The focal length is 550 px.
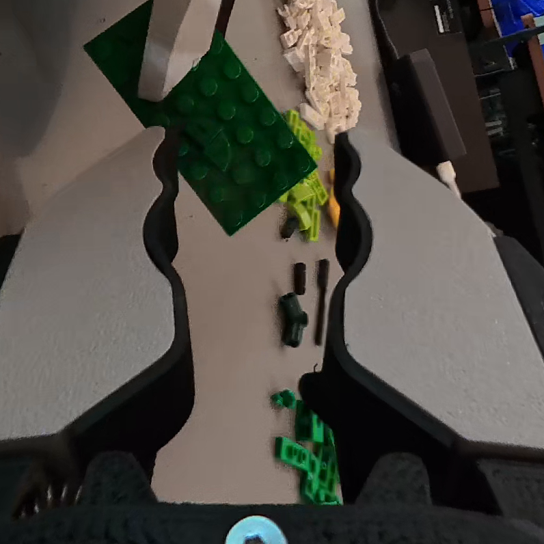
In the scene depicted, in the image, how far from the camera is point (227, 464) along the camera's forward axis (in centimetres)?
20.6

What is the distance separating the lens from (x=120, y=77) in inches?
5.32

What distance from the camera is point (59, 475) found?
0.068m

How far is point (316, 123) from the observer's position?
1.020 feet

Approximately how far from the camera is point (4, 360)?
75mm

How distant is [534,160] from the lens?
160.5cm

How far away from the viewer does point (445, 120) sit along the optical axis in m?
0.463
